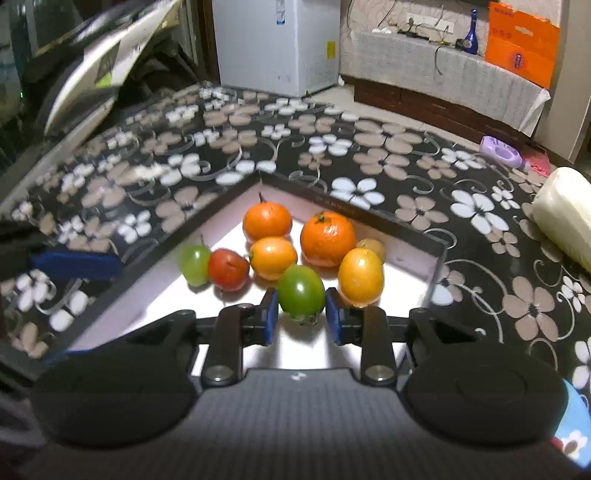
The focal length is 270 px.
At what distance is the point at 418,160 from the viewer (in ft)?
1.093

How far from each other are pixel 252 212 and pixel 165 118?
402 millimetres

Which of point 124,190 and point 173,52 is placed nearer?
point 124,190

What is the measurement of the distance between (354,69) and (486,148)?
96.0 centimetres

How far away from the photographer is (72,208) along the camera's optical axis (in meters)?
0.286

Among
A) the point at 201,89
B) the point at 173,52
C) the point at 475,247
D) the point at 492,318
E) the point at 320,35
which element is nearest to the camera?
the point at 492,318

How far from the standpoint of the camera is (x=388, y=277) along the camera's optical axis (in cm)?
20.3

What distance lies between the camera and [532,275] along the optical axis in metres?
0.196

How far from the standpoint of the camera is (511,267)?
20.6 cm

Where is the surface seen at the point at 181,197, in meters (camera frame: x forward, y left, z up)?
(0.287, 0.133, 0.033)

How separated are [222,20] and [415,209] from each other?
7.014 ft

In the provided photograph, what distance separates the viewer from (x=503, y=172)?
323mm

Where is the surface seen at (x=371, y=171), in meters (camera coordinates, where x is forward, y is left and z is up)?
(0.313, -0.084, 0.066)

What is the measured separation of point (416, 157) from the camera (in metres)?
0.339

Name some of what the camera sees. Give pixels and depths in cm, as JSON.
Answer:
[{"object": "small green fruit", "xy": [301, 290], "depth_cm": 13.8}]

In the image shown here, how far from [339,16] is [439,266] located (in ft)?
7.052

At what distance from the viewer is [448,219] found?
25.3 centimetres

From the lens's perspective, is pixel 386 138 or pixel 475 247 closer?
pixel 475 247
